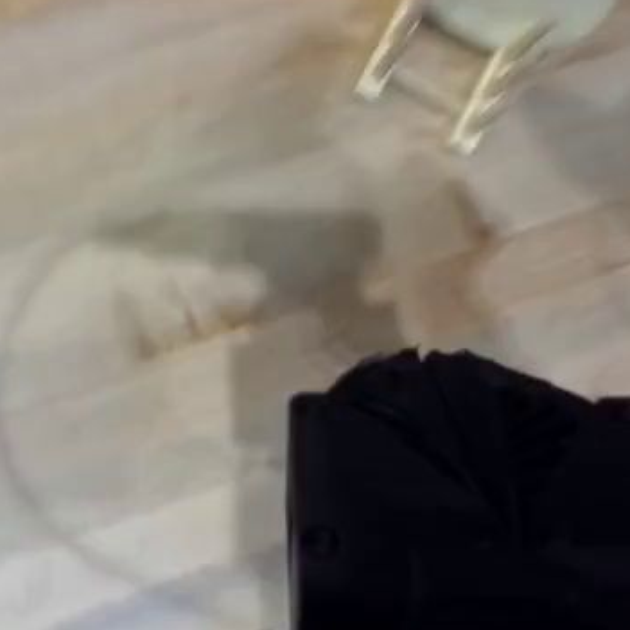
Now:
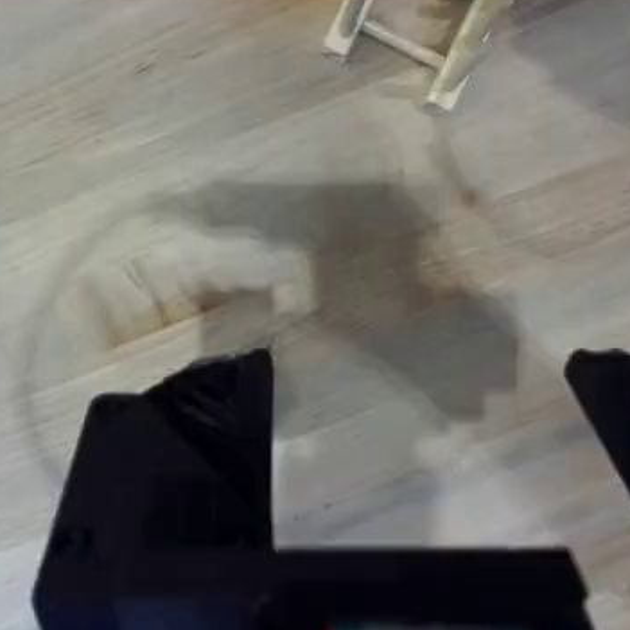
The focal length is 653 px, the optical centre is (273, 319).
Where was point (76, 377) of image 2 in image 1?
[108, 388]
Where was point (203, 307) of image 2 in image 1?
[233, 324]
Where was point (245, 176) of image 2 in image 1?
[276, 204]
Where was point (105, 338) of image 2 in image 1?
[137, 351]
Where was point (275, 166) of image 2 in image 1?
[306, 195]
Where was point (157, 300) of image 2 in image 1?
[189, 317]
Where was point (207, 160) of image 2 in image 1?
[241, 187]
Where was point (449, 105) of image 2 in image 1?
[470, 147]
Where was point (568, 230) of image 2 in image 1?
[572, 268]
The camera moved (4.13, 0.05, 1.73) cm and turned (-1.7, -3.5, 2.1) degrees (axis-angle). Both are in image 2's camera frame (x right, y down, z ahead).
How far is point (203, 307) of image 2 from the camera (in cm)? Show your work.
Match in image 1: (233, 324)
Lens distortion: small
With the camera's turn undone = (233, 324) rotated by (1.7, 3.5, -2.1) degrees = (273, 305)
Disparity in x = 273 - 203 = 70 px
Pixels from centre = 273 - 273 = 0 px
Depth = (focal length * move right - pixels from centre * move ahead) / disparity = (653 * 4.13 - 0 * 1.73) / 70 = (2696.89 - 0) / 70 = 2696.89 / 70 = 38.5 cm
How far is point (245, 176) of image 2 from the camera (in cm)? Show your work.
Match in image 1: (276, 204)
Lens distortion: small
With the camera's turn undone = (276, 204) rotated by (1.7, 3.5, -2.1) degrees = (311, 183)
Disparity in x = 311 - 245 = 66 px
Pixels from centre = 311 - 273 = 38 px
Depth = (focal length * move right - pixels from centre * move ahead) / disparity = (653 * 4.13 - 38 * 1.73) / 66 = (2696.89 - 65.74) / 66 = 2631.15 / 66 = 39.9 cm
